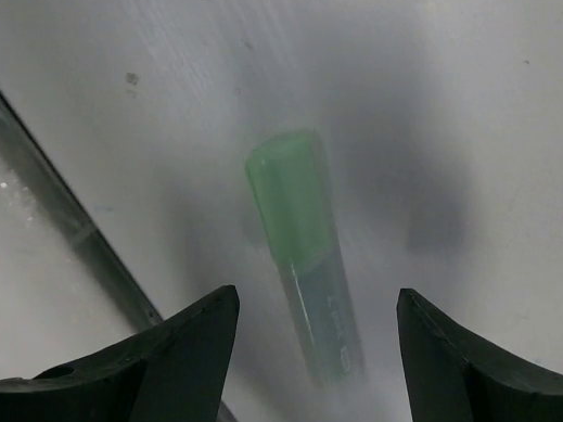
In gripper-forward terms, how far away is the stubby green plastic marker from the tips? about 2 centimetres
